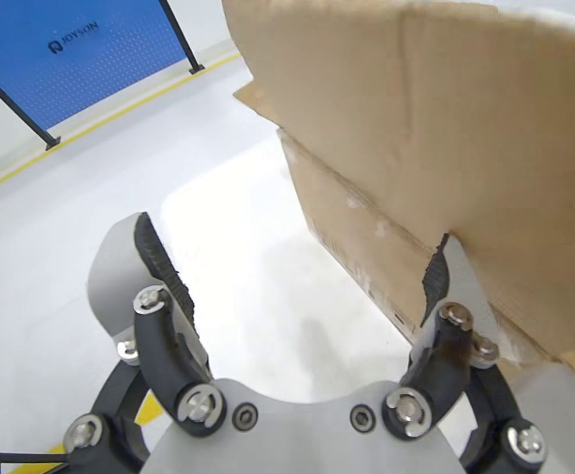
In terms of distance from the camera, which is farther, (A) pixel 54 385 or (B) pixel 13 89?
(B) pixel 13 89

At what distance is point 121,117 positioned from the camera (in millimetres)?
2321

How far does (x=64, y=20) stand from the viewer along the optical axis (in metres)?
1.877

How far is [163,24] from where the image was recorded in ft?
7.140

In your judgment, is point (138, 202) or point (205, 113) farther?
point (205, 113)

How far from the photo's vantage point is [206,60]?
251.2 centimetres

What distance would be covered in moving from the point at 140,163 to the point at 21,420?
4.746 feet

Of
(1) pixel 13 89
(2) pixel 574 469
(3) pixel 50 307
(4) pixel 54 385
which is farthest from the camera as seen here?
(1) pixel 13 89

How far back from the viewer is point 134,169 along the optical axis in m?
1.818

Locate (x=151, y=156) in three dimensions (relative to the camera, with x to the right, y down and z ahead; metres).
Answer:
(-0.912, -0.535, 1.858)

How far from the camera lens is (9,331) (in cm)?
132.0

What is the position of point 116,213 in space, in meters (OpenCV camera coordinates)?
(-0.983, -0.133, 1.612)

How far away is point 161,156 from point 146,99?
3.230 ft

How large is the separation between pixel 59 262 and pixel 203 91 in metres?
1.603

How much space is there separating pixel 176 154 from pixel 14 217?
1210mm

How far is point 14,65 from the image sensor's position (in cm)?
191.1

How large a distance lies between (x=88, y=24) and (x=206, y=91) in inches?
38.40

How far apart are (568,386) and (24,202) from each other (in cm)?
286.7

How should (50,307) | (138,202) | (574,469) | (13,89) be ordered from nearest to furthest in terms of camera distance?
1. (574,469)
2. (50,307)
3. (138,202)
4. (13,89)

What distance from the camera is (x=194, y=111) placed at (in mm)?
2078

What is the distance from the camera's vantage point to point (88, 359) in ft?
3.729

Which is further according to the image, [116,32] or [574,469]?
[116,32]

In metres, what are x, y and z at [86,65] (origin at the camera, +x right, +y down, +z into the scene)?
(-1.608, -1.364, 2.128)
